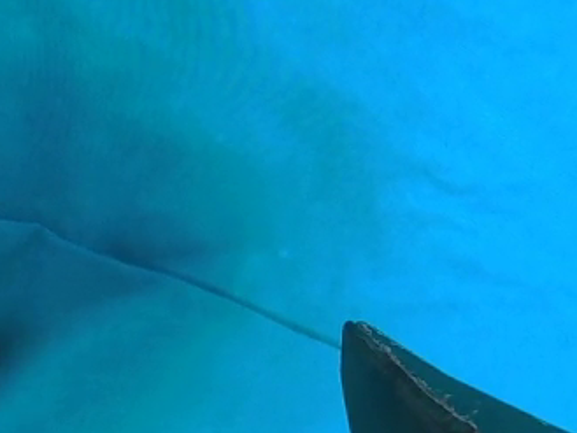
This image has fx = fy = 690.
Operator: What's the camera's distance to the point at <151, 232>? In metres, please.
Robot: 0.158 m or so.
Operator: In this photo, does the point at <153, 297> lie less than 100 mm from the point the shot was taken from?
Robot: No
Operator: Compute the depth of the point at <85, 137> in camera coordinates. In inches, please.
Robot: Roughly 5.6 in.
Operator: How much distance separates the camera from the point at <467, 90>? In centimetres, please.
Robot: Around 19.5 cm.
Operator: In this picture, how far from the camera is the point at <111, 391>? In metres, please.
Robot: Maybe 0.168 m.
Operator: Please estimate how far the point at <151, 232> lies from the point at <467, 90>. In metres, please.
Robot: I get 0.097 m.
